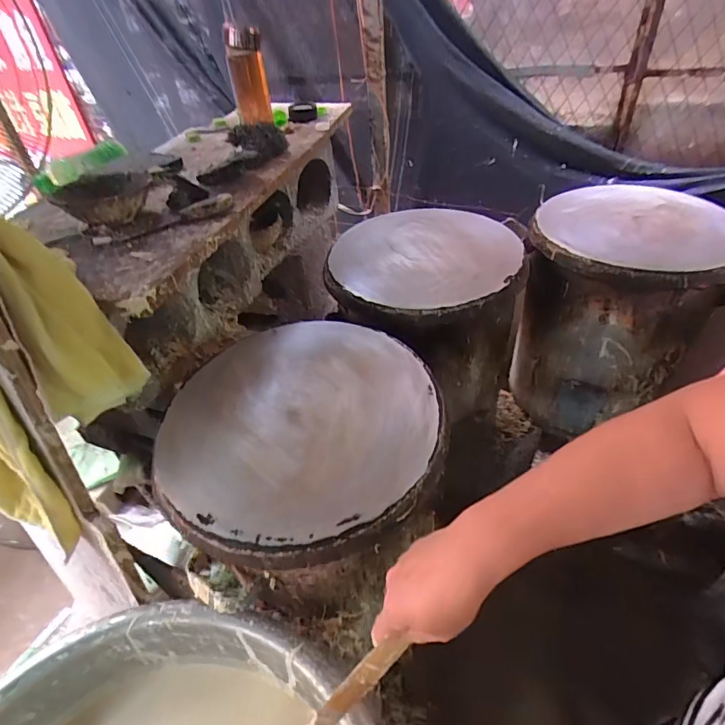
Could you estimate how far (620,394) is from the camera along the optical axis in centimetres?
96.6

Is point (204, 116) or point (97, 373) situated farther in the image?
point (204, 116)

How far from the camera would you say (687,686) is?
98.0 centimetres

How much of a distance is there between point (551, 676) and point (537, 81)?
1716 millimetres

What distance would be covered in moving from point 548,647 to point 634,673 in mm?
183

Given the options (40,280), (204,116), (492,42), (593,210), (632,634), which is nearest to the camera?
(40,280)

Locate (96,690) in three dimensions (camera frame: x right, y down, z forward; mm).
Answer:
(-352, 433, 591)

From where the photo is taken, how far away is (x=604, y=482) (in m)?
0.321

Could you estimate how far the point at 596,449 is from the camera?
32.8 cm

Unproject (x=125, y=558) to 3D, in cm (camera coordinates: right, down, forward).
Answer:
(-31.8, 26.2, 60.0)

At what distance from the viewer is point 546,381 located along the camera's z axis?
1.048 m

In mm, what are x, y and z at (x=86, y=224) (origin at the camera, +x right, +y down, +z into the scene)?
(-424, -211, 686)

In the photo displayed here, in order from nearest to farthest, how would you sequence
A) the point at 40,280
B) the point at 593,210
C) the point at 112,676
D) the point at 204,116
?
the point at 40,280 → the point at 112,676 → the point at 593,210 → the point at 204,116

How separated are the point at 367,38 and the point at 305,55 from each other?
29.96 inches

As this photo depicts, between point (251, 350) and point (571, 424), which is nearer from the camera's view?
point (251, 350)

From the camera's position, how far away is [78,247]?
2.148 feet

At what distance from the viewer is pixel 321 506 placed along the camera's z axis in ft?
1.641

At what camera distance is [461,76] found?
137.6cm

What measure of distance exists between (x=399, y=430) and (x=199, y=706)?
456mm

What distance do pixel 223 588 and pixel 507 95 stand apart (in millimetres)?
1534

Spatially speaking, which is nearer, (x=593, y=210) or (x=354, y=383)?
(x=354, y=383)

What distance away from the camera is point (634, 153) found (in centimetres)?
145.1

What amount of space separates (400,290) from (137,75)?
1.842 meters
